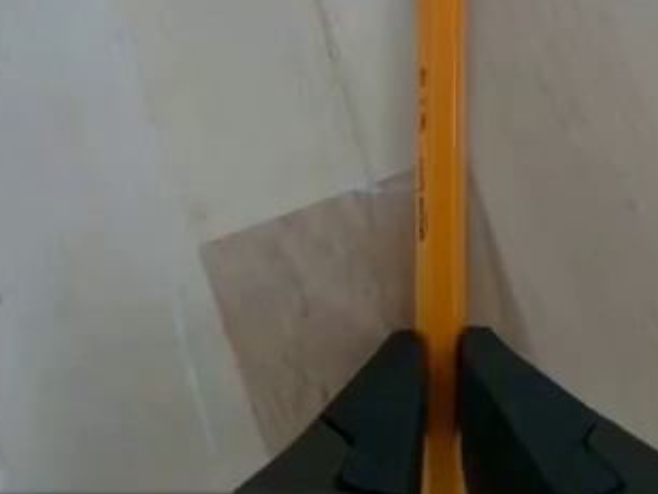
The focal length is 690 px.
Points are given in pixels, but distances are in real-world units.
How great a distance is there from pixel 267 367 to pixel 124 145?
3.8 centimetres

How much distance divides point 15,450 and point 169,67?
2.42 inches

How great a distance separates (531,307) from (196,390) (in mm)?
50

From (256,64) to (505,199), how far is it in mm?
40

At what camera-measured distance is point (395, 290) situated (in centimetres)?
9.7

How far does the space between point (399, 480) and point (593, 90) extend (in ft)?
0.20

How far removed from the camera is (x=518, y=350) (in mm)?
96

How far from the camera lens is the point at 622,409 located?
94mm

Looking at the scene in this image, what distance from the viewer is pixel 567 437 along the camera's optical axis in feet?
0.23

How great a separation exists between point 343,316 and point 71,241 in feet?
0.14

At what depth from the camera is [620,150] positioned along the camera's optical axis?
92 mm

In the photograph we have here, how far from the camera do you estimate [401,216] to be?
9.7cm

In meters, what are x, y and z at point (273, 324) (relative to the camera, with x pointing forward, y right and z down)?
(0.100, -0.008, 0.011)

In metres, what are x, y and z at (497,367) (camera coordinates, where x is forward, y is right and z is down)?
(0.089, 0.022, 0.016)

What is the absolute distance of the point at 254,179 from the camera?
9.9 centimetres

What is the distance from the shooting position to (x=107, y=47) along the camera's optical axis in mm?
101

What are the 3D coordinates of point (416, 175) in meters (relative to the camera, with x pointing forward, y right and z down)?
(0.096, 0.012, -0.010)

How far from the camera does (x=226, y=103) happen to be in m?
0.10
